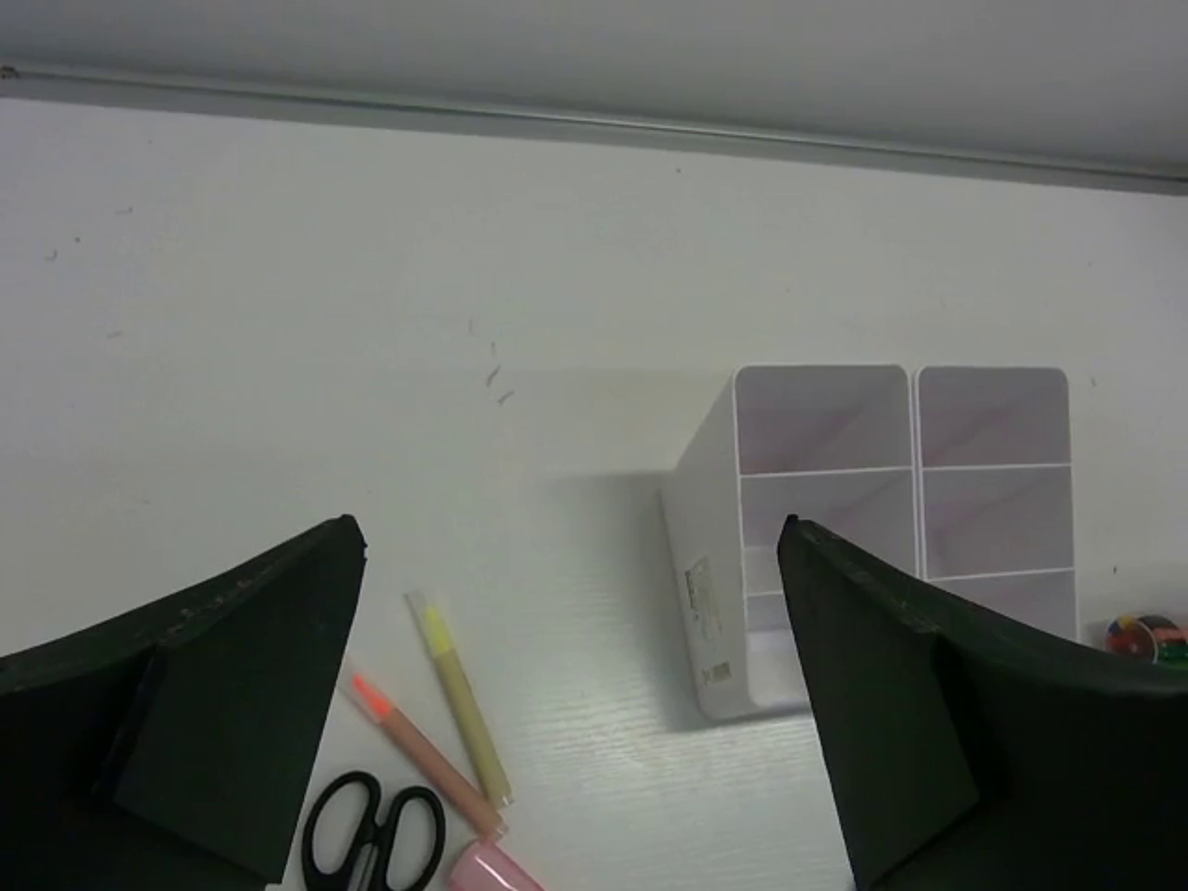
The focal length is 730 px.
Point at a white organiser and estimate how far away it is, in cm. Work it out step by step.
Position in the image: (947, 477)
Opposite edges: (673, 545), (1072, 526)
Size in pixels = sqrt((1072 - 673)^2 + (545 - 526)^2) = 399 px
Physical size: about 21.2 cm
Depth = focal length * physical size / size in pixels = 730 * 21.2 / 399 = 38.8 cm
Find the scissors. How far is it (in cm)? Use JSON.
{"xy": [374, 834], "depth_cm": 33.5}
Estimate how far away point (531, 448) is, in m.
0.447
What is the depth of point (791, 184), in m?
0.605
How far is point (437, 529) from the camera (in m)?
0.412
